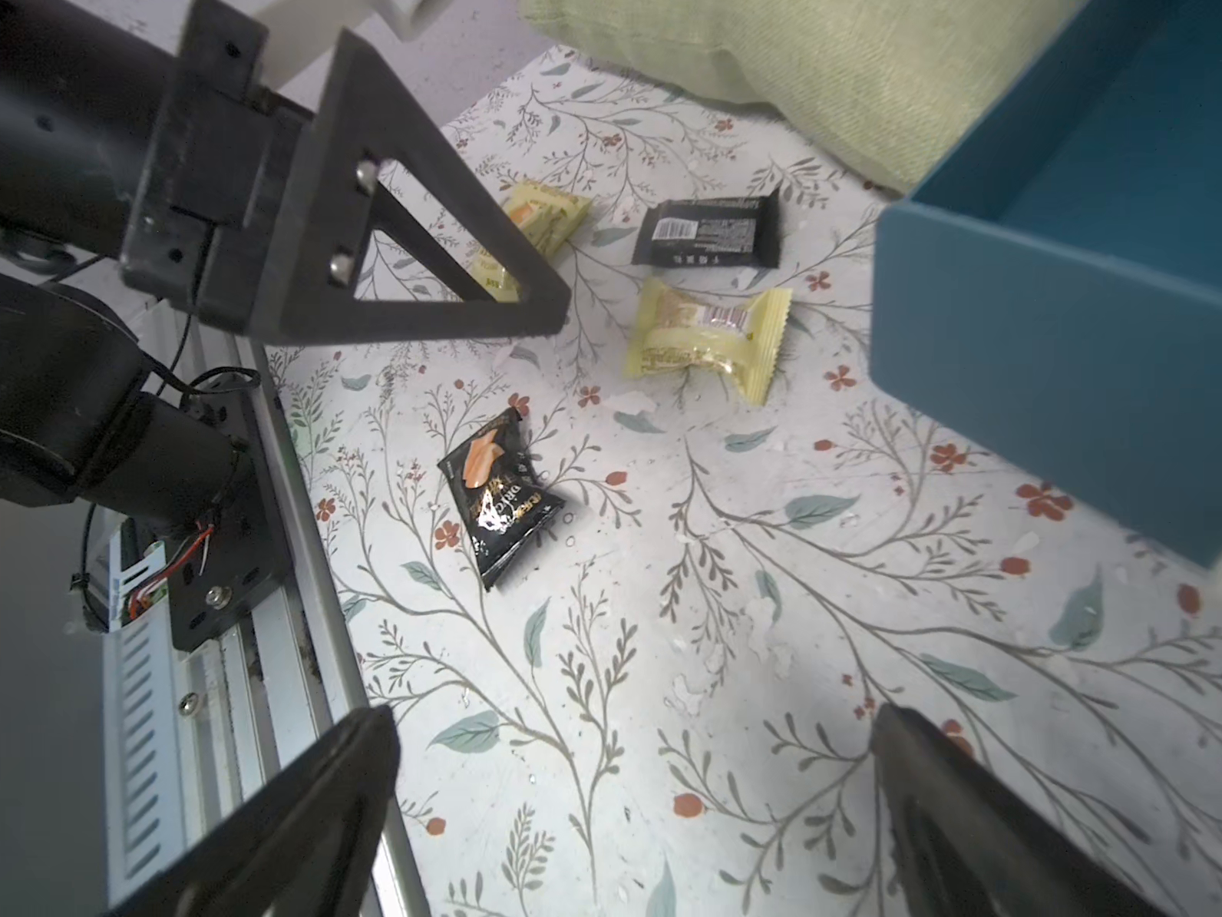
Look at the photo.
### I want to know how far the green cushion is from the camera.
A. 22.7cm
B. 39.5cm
A. 22.7cm

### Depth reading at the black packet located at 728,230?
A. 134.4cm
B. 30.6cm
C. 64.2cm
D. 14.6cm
B. 30.6cm

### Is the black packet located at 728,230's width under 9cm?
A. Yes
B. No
A. Yes

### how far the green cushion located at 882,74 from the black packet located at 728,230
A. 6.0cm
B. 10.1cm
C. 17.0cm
B. 10.1cm

